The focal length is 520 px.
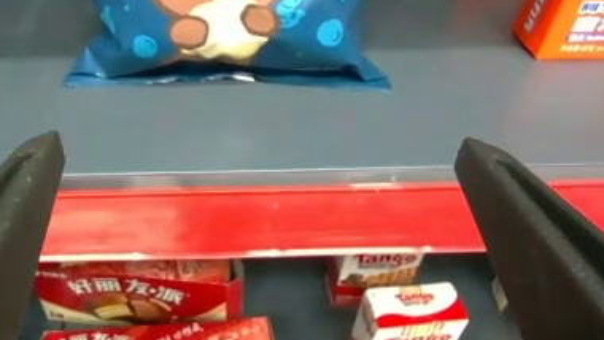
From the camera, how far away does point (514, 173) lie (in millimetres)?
113

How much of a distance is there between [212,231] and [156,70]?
0.12m

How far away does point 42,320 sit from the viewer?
0.60 m

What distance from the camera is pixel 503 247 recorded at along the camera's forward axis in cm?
11.0

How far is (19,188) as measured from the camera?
0.308 ft

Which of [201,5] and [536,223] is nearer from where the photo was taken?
[536,223]

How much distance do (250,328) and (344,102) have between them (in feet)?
0.98

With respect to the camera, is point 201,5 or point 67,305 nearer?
point 201,5

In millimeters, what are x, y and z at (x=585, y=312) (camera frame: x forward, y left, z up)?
(87, -43, -22)

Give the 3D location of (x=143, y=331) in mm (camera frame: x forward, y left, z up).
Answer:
(526, 163, -167)

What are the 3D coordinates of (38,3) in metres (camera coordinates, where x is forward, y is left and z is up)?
(0.405, 0.216, 0.137)

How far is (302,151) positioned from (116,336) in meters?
0.34

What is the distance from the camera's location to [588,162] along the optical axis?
32.3 centimetres

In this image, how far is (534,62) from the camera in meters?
0.41

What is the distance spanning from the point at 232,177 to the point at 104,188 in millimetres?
71

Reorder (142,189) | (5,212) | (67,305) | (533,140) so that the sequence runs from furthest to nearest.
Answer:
(67,305) → (533,140) → (142,189) → (5,212)

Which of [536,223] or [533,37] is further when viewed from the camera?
[533,37]

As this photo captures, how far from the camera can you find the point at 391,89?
36.1 cm

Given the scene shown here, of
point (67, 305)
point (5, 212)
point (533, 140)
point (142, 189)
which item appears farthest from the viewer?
point (67, 305)

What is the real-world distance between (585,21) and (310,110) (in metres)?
0.20

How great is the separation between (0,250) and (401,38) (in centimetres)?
37.3

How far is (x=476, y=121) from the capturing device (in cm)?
34.5

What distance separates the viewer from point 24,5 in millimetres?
401
